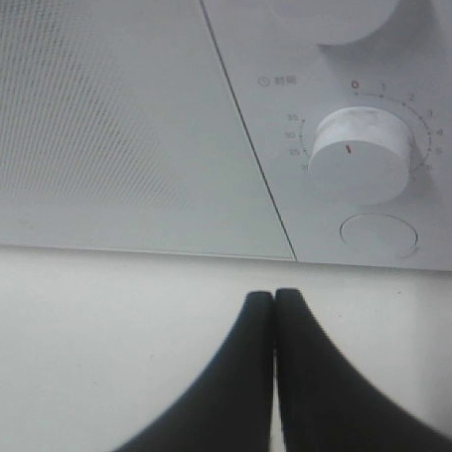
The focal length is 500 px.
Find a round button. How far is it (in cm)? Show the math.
Pixel: (378, 235)
Edge pixels: (341, 236), (416, 236)
Apparent size = 416 - 341 = 75 px
Actual size: about 3.5 cm
Distance from the camera = focal length * actual size / apparent size = 500 * 3.5 / 75 = 23.3 cm
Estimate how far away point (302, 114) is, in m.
0.19
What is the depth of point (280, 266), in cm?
29.2
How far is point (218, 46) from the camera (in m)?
0.17
